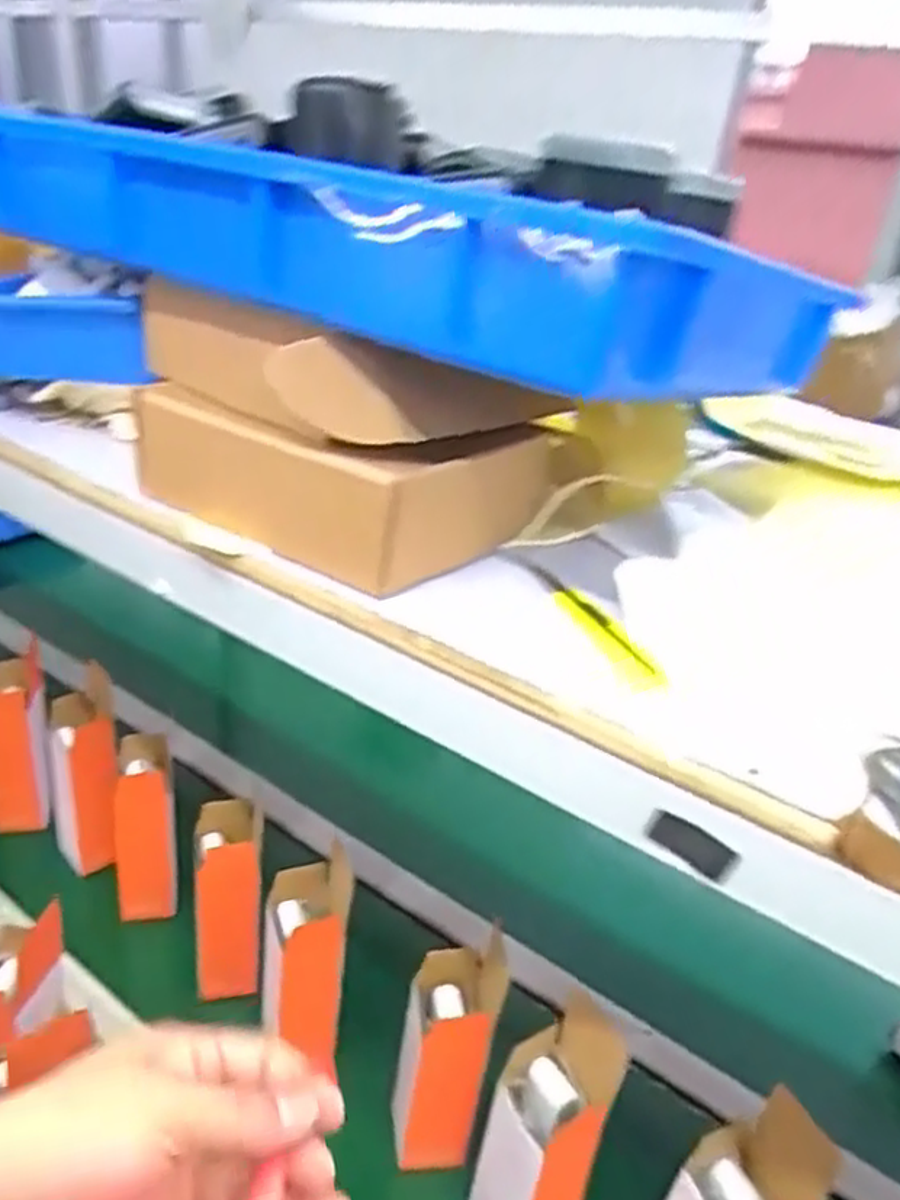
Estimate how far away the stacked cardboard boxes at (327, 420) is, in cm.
58.7
